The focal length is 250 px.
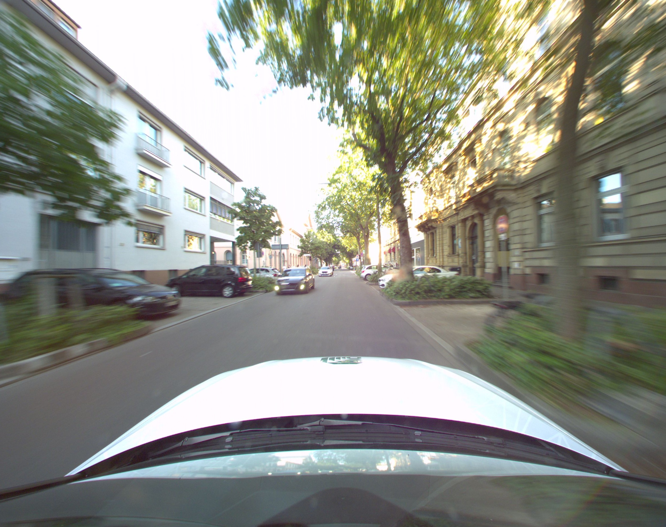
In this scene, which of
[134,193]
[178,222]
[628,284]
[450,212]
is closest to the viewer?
[134,193]

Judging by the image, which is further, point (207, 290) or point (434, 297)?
point (207, 290)

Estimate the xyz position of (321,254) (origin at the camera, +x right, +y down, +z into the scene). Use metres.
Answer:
(-3.57, -1.56, 55.27)

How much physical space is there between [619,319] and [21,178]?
9751 mm

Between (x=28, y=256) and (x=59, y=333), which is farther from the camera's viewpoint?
(x=28, y=256)

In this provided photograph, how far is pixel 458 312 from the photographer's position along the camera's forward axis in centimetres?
737

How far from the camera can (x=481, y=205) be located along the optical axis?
45.7ft

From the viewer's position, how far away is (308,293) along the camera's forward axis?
13377 mm

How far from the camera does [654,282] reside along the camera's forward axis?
6.61 metres

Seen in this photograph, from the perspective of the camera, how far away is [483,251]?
14.7 metres

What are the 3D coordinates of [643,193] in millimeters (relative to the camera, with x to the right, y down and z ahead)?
(8410, -1865, 6855)

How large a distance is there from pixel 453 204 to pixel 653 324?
698 inches

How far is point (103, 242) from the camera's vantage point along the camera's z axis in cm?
1195

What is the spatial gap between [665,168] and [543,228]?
4773 millimetres

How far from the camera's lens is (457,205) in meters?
18.5

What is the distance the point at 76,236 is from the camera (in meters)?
12.0

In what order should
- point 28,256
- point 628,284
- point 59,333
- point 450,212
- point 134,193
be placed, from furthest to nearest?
1. point 450,212
2. point 28,256
3. point 628,284
4. point 134,193
5. point 59,333

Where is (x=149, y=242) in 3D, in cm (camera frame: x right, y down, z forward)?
(-1137, -119, 1502)

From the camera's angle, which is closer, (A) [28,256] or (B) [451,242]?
(A) [28,256]

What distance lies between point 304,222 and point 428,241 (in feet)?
155

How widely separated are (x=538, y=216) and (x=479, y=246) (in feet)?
13.5

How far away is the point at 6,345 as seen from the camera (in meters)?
4.22

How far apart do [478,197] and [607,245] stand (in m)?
6.16
